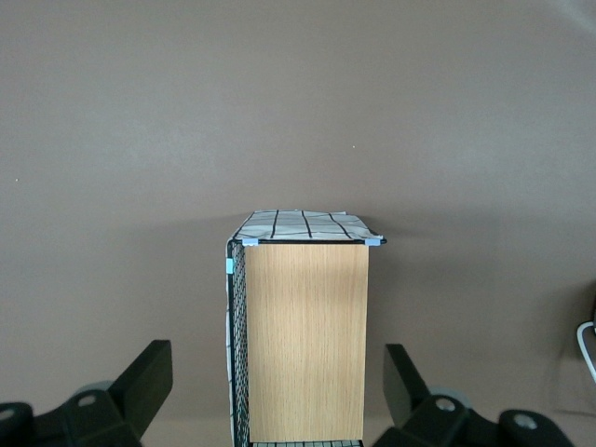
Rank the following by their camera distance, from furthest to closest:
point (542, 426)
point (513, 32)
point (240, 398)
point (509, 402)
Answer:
point (509, 402) > point (513, 32) > point (240, 398) > point (542, 426)

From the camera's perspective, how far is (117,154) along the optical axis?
537 millimetres

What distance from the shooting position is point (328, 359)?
1.336 ft

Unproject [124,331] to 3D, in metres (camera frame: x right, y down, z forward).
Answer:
(-0.281, 0.165, 0.572)

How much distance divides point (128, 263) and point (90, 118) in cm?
22.2

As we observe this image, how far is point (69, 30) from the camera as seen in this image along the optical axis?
1.691 ft

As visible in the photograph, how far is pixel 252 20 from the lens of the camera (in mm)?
517

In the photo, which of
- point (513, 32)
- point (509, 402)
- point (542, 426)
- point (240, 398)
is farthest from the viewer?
point (509, 402)

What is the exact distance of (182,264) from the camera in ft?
1.844

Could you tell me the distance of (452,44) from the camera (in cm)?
52.4

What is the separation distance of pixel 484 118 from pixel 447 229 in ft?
0.573

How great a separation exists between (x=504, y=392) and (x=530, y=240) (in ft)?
0.844

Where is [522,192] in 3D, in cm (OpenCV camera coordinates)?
(34.5, -5.6, 55.7)

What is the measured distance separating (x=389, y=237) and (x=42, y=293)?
1.809 ft

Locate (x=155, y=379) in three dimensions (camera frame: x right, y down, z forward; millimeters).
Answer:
(-53, 55, 130)

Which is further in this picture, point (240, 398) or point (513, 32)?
point (513, 32)

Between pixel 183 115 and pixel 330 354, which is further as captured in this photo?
pixel 183 115

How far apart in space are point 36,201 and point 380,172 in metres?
0.524

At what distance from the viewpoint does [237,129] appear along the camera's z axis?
53.5 cm

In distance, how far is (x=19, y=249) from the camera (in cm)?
55.3

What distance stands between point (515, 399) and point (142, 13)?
842 mm

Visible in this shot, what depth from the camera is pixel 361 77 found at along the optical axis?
53.0cm

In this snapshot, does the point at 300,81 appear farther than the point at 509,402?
No
